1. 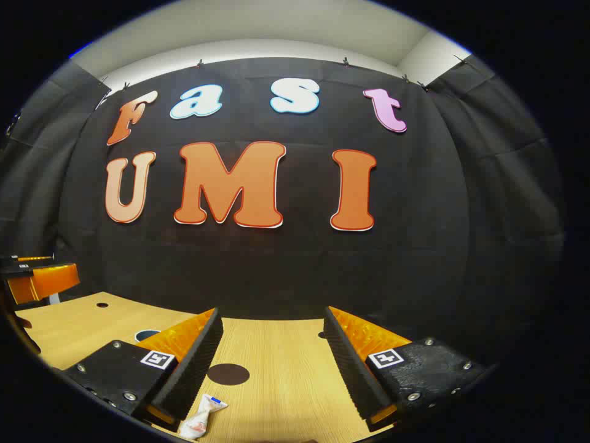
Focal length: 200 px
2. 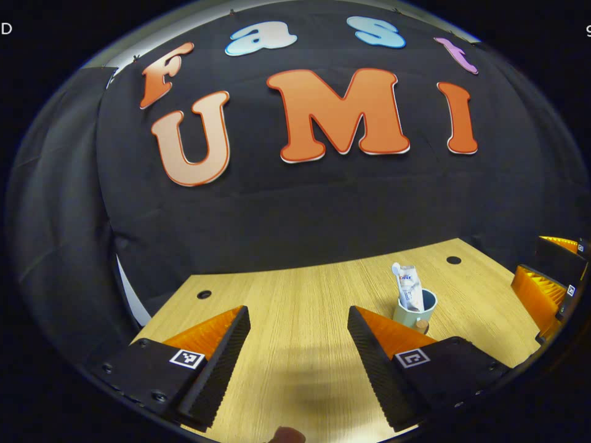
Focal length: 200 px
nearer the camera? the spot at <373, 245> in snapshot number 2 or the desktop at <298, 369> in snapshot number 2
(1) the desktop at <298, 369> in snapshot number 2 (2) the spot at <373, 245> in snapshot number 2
(1)
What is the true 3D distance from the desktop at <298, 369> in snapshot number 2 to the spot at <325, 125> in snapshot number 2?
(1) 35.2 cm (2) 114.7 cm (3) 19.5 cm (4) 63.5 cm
(4)
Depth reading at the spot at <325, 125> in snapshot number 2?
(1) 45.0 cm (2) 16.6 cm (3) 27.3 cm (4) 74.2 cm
(1)
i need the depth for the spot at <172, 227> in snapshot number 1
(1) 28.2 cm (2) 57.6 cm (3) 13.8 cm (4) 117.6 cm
(2)
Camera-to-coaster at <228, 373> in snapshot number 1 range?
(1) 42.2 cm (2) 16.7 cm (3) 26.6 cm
(3)
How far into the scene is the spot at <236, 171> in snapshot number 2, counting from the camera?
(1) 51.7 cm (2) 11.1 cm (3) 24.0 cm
(1)
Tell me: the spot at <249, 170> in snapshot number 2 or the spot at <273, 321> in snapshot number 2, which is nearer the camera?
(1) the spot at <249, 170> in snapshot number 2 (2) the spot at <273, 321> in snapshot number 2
(2)
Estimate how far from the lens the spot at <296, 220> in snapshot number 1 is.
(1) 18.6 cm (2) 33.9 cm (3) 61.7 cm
(3)
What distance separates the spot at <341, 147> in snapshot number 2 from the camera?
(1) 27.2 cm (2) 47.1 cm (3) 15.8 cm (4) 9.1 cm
(2)
